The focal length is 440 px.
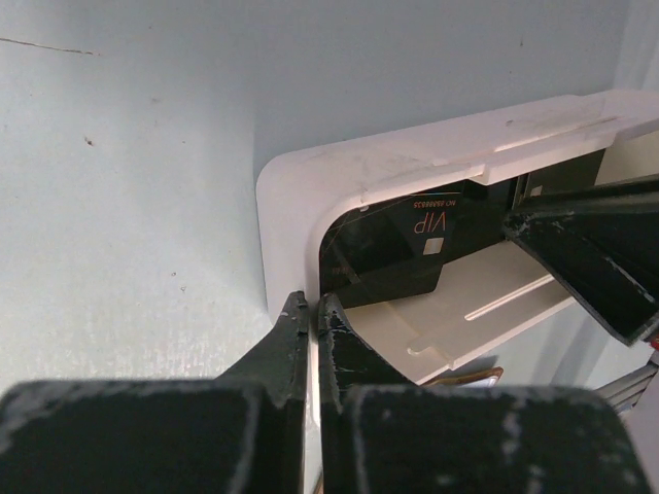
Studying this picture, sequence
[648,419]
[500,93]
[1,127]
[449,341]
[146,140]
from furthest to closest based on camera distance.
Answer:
[648,419]
[500,93]
[449,341]
[146,140]
[1,127]

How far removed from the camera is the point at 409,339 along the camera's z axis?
0.206 metres

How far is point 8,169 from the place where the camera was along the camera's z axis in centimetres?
12.7

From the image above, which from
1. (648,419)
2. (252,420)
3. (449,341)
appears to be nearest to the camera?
(252,420)

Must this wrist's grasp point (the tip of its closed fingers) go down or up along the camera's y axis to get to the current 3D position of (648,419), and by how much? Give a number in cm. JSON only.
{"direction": "down", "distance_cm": 25.2}

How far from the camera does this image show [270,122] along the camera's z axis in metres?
0.166

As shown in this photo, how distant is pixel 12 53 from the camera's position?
0.116 m

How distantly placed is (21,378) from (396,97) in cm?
18.4

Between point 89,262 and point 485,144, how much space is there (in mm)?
152

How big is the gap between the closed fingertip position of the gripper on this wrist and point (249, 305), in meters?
0.060

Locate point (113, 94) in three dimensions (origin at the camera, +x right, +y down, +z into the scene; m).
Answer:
(-0.066, -0.047, 0.134)

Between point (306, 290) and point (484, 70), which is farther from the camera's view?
point (484, 70)

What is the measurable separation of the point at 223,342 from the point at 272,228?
0.068 meters

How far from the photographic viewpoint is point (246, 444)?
3.4 cm

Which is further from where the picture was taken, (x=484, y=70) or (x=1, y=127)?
(x=484, y=70)

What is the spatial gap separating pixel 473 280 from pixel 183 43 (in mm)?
181

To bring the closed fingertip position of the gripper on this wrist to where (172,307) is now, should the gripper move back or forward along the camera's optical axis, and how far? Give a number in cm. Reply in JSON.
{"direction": "forward", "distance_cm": 2.9}

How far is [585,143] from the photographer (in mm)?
172

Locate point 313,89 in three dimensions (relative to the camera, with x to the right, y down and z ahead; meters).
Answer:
(-0.006, -0.061, 0.170)

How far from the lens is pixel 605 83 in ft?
0.908

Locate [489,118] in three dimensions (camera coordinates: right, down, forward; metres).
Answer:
(0.076, -0.061, 0.211)

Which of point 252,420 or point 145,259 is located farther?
point 145,259

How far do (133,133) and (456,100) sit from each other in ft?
0.483

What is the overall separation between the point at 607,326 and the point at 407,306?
89mm

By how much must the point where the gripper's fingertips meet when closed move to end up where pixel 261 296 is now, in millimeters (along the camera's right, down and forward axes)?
(-27, 3, 52)

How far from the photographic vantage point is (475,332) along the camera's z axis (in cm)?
21.1

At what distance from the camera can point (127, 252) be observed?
0.158 meters
